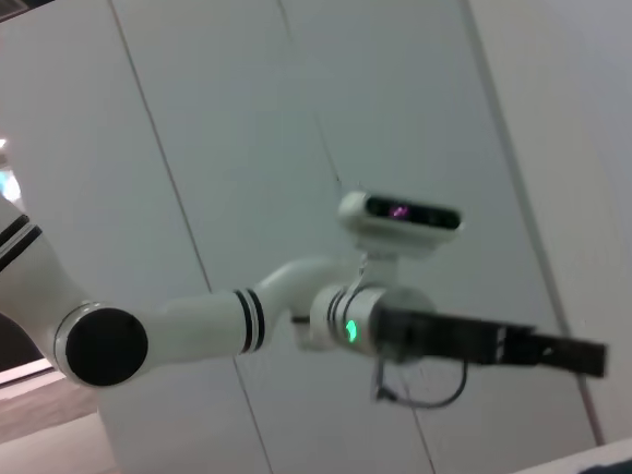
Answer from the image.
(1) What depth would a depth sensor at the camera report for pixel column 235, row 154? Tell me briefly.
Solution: I'd say 136 cm.
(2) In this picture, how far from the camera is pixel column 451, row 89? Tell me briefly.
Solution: Close to 127 cm.
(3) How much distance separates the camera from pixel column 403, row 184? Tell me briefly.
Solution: The depth is 130 cm.
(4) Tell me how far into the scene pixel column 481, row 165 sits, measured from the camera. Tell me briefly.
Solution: Pixel column 481, row 165 sits about 127 cm away.
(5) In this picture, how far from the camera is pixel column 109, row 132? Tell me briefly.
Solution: Pixel column 109, row 132 sits about 140 cm away.
